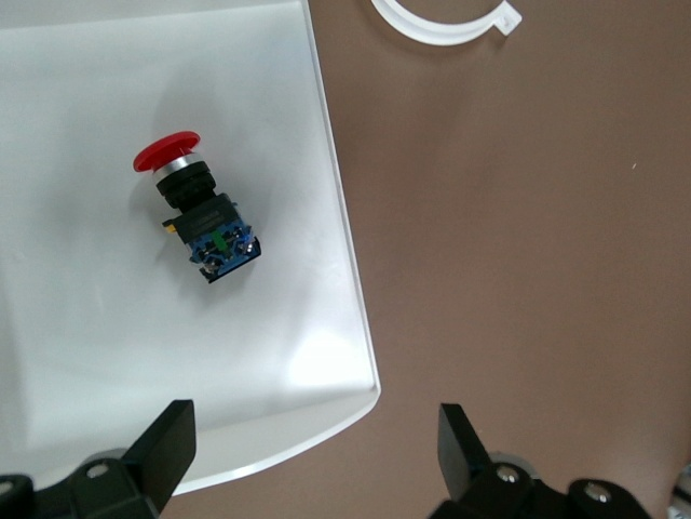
> At what distance from the camera does the surface at (396, 58) appear?
40.8 cm
> What distance is the surface at (26, 463) from the camera at?
23.4 cm
> Would you say the surface at (87, 69) is behind the surface at (671, 108), depth-wise, from the camera's view?
Nope
> Any idea how far the surface at (671, 108) is from the surface at (114, 276)?
55.4 cm
> Is the gap between the camera and the surface at (197, 345) smaller than 10 cm?
Nope
> What's the range from the camera to the surface at (299, 84)?
25.8 cm
